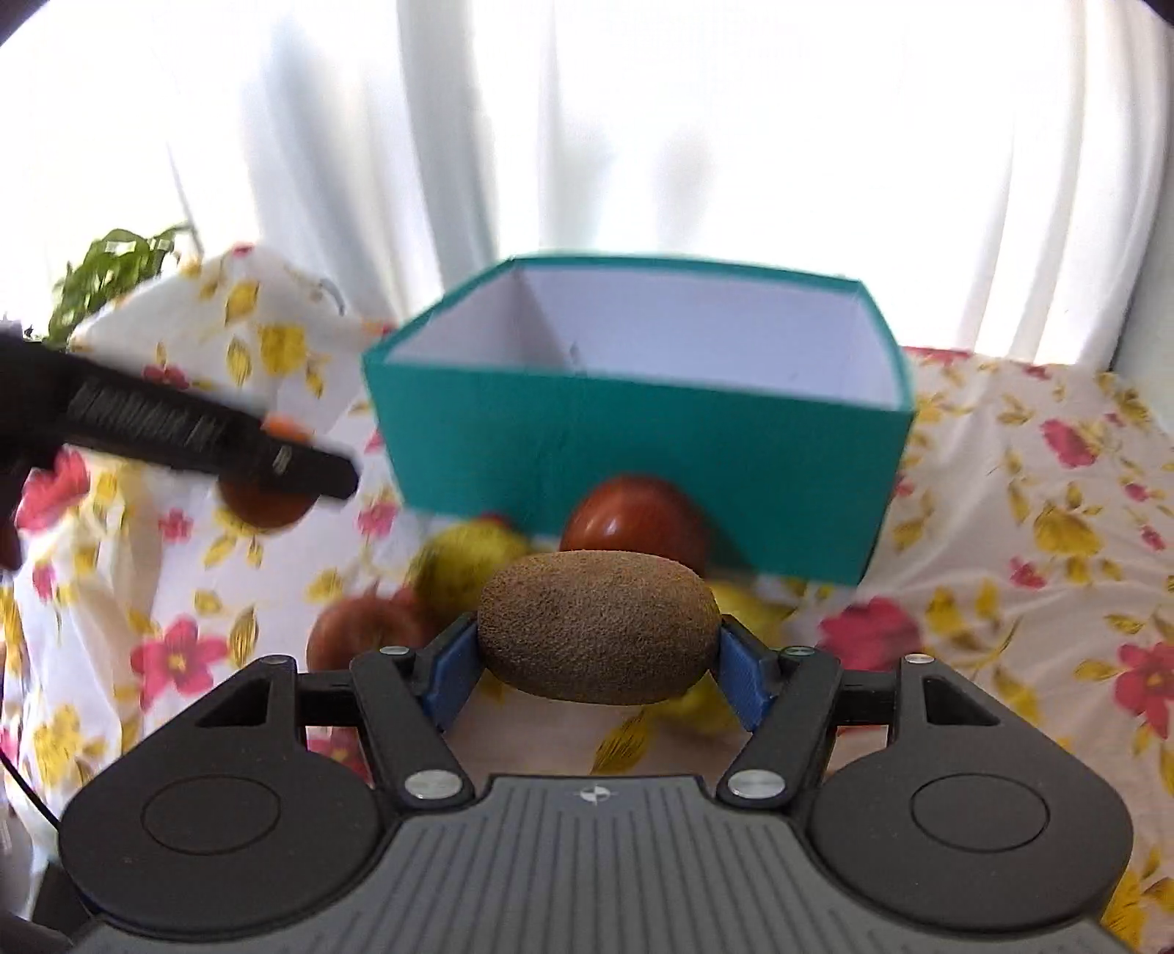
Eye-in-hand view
The width across the brown kiwi works out to 3.4 cm.
Of the brown kiwi and the flowered cloth, the camera is closer to the brown kiwi.
The real-world length of the brown kiwi comes to approximately 5.3 cm.
In camera coordinates, the red apple has a depth of 23.7 cm.
